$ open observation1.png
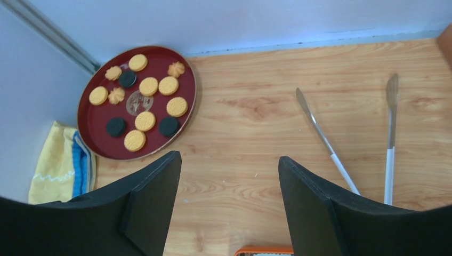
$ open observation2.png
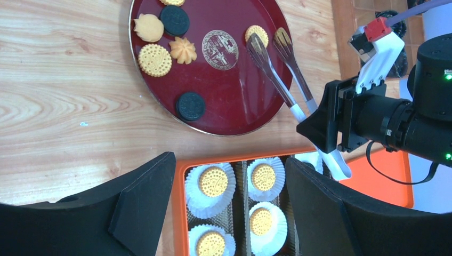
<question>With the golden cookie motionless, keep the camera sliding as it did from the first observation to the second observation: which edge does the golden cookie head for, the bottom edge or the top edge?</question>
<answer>the top edge</answer>
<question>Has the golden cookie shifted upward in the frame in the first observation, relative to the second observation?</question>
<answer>no</answer>
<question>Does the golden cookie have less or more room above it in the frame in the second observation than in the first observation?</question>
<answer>less</answer>
